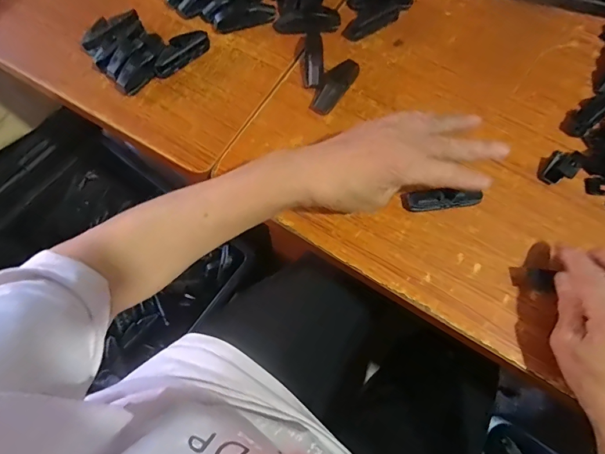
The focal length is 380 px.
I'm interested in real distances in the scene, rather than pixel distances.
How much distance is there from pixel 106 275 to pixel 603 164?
1.576 feet

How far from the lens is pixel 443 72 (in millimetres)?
443

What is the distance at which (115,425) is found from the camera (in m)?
0.236

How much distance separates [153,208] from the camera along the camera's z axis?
1.027ft

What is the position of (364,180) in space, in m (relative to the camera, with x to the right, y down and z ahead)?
(0.051, -0.038, 0.314)

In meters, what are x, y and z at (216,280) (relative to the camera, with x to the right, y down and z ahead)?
(-0.149, 0.093, 0.666)

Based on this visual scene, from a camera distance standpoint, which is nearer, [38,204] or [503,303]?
[503,303]

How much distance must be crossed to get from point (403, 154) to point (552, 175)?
0.182 m

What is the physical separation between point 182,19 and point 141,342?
0.487 meters

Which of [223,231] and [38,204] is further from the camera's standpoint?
[38,204]

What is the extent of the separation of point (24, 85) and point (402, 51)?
0.692 meters

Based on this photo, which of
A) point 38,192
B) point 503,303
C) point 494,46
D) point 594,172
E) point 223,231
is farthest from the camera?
point 38,192

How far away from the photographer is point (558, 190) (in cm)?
39.2

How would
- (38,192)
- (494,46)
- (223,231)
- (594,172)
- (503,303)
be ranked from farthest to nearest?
(38,192)
(494,46)
(594,172)
(503,303)
(223,231)

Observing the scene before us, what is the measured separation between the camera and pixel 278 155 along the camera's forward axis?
31.9 cm

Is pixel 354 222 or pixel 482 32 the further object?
pixel 482 32

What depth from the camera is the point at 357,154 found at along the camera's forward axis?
31.3 centimetres

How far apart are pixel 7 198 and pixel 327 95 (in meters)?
0.719

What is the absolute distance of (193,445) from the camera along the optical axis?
24.9 centimetres

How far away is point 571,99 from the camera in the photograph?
0.430 m

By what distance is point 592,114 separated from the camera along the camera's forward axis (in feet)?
1.336

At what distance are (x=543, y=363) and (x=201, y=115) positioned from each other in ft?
1.355

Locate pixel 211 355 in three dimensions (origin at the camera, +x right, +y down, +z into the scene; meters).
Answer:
(-0.099, 0.140, 0.418)
